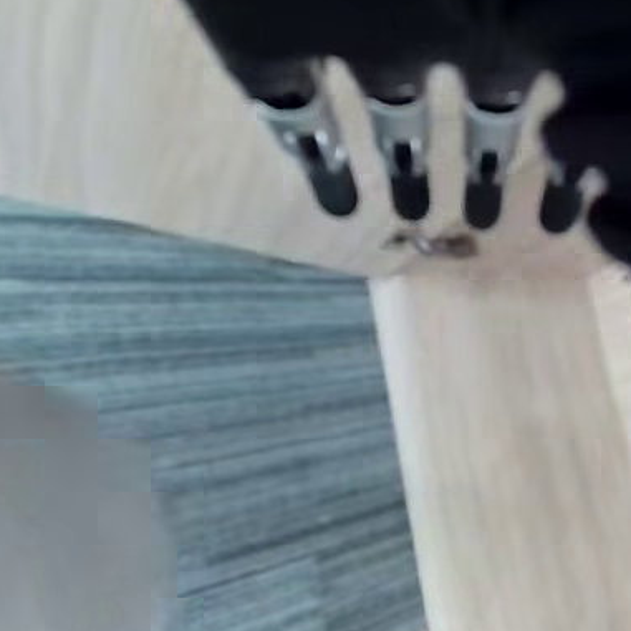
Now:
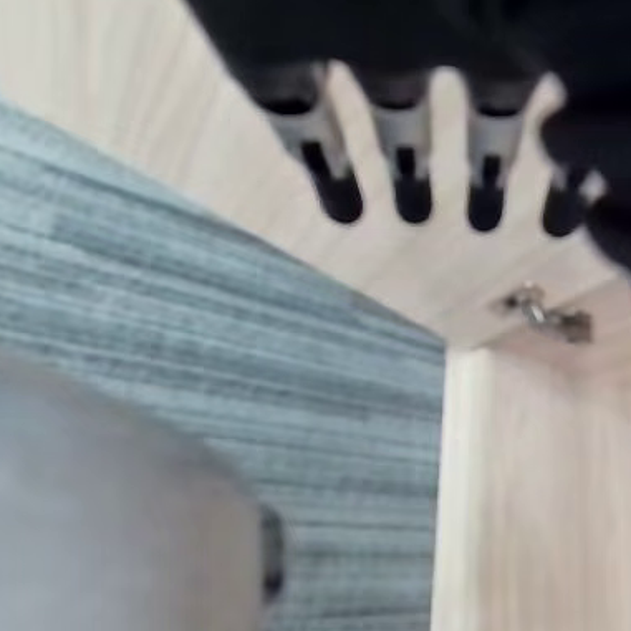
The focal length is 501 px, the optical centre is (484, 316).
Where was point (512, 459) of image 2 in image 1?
[440, 358]
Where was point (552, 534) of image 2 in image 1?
[484, 406]
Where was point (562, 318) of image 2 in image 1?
[446, 242]
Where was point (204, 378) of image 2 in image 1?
[164, 358]
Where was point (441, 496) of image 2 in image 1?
[391, 402]
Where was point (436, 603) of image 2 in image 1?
[405, 480]
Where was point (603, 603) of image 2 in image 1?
[535, 445]
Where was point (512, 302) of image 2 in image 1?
[400, 238]
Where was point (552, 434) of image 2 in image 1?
[471, 330]
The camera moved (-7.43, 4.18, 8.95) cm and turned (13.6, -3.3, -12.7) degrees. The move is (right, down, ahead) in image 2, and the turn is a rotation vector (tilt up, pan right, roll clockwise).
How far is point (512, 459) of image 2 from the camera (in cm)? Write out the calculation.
Same point in image 1: (440, 358)
Lens distortion: small
Corrected for the turn = (440, 358) rotated by (-13.6, 3.3, 12.7) degrees = (445, 473)
Disparity in x = 445 - 512 = -67 px
Pixels from centre = 445 - 484 = -39 px
Depth = (focal length * move right - pixels from centre * move ahead) / disparity = (501 * (-7.43) - (-39) * 8.95) / (-67) = (-3722.43 - (-349.05)) / (-67) = -3373.38 / (-67) = 50.3 cm
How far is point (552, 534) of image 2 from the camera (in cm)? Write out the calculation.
Same point in image 1: (484, 406)
Lens distortion: small
Corrected for the turn = (484, 406) rotated by (-13.6, 3.3, 12.7) degrees = (479, 537)
Disparity in x = 479 - 552 = -73 px
Pixels from centre = 479 - 484 = -5 px
Depth = (focal length * move right - pixels from centre * move ahead) / disparity = (501 * (-7.43) - (-5) * 8.95) / (-73) = (-3722.43 - (-44.75)) / (-73) = -3677.68 / (-73) = 50.4 cm
